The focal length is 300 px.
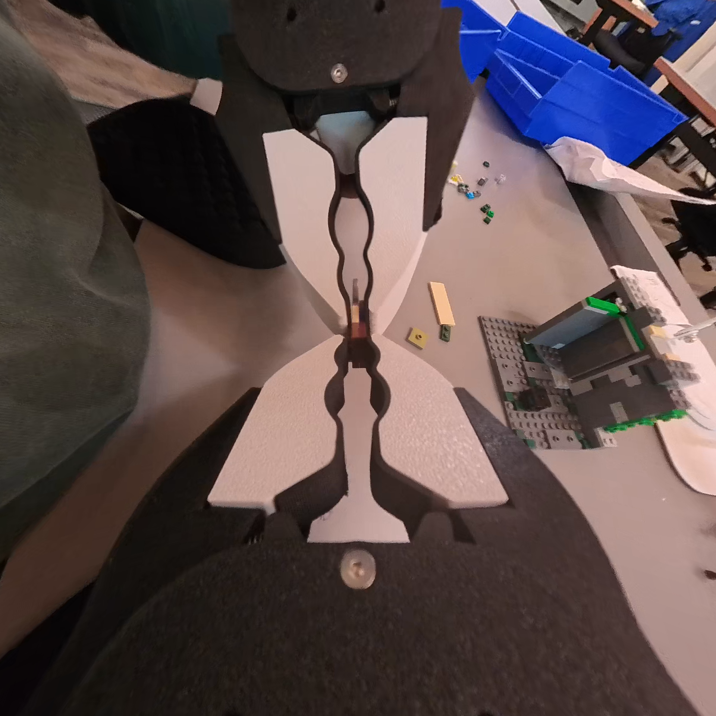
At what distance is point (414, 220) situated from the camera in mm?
124

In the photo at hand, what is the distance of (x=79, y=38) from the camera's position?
4.414 ft

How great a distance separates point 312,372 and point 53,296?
0.121m

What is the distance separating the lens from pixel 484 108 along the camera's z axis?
551 millimetres

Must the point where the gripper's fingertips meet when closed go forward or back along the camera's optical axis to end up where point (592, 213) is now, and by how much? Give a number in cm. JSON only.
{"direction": "forward", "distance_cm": 35.6}

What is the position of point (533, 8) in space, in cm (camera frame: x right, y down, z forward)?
(47.2, -94.1, 80.9)

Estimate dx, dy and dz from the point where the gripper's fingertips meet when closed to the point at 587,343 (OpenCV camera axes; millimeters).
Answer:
(209, -5, 130)

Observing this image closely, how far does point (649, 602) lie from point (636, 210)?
66.3cm

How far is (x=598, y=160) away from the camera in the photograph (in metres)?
0.431

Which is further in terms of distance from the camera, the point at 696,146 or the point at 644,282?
the point at 696,146

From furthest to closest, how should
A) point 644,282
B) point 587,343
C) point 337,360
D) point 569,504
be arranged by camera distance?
point 644,282 → point 587,343 → point 337,360 → point 569,504

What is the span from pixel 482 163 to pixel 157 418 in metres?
0.523

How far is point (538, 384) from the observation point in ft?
0.913

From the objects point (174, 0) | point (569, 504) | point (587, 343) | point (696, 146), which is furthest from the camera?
point (696, 146)

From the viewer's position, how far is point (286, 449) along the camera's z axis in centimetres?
7.5

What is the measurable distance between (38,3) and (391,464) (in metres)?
2.550

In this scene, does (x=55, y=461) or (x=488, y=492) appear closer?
(x=488, y=492)

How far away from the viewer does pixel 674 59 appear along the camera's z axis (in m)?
2.617

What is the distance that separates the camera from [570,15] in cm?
379.7

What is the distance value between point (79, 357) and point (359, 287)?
0.631ft

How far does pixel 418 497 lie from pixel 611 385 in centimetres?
27.5

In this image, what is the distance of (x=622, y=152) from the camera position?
567 millimetres

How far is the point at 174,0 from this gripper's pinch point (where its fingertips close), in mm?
238

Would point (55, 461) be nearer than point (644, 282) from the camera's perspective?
Yes

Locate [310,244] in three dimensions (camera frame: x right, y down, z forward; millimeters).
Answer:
(-20, -49, 129)

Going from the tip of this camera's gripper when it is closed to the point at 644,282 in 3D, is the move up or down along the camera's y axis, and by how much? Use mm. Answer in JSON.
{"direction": "up", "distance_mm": 103}

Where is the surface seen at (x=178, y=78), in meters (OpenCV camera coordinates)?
(-0.858, -1.338, 1.436)
